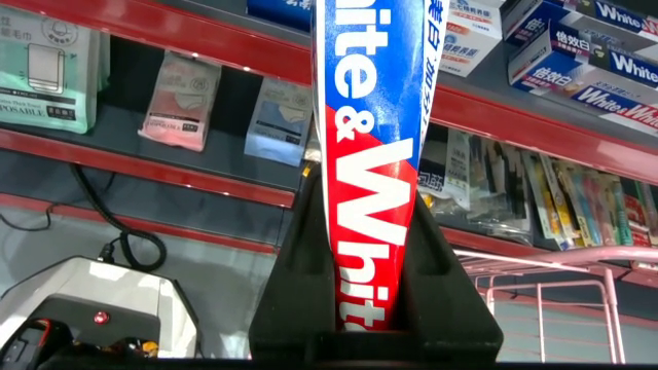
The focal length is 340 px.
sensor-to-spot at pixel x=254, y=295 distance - 41.6 inches.
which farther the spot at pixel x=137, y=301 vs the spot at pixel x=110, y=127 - The spot at pixel x=137, y=301.
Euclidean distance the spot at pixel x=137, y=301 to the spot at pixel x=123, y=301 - 1.2 inches.
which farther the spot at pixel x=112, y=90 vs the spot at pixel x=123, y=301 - The spot at pixel x=123, y=301.
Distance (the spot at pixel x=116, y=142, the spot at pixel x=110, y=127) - 1.3 inches.
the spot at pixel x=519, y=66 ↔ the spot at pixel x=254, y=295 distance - 37.7 inches.
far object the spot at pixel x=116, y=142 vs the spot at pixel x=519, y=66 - The spot at pixel x=116, y=142.
